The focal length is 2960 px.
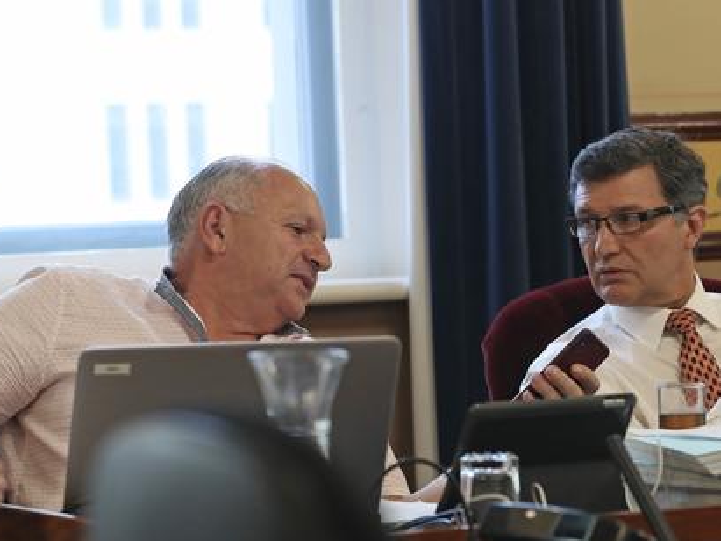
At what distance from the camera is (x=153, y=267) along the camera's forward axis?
249 inches

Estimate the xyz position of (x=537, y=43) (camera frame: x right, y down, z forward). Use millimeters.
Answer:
(378, -484, 6312)

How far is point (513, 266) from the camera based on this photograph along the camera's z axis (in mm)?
6178

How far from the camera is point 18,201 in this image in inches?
248

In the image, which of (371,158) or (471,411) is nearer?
(471,411)

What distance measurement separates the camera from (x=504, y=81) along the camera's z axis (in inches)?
244

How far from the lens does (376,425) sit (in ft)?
11.0

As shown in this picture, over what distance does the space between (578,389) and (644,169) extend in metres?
0.95

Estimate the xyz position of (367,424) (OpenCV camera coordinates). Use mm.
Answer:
(8, 173, 3332)

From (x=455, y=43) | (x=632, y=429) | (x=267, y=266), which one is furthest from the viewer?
(x=455, y=43)

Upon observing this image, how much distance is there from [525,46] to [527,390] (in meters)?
1.93

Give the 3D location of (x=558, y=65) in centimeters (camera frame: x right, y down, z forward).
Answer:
(42, -43, 628)

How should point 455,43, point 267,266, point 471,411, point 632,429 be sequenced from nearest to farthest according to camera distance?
point 471,411, point 632,429, point 267,266, point 455,43

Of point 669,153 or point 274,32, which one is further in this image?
point 274,32

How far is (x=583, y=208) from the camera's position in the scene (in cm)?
524

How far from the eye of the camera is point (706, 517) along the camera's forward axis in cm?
332

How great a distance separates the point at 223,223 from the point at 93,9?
4.65 ft

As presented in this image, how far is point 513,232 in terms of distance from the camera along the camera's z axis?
617 centimetres

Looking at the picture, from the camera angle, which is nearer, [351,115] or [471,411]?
[471,411]

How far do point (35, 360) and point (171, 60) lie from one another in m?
1.92

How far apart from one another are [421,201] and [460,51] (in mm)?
333

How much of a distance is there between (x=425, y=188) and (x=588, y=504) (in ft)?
9.43

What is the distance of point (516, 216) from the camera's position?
20.2 feet
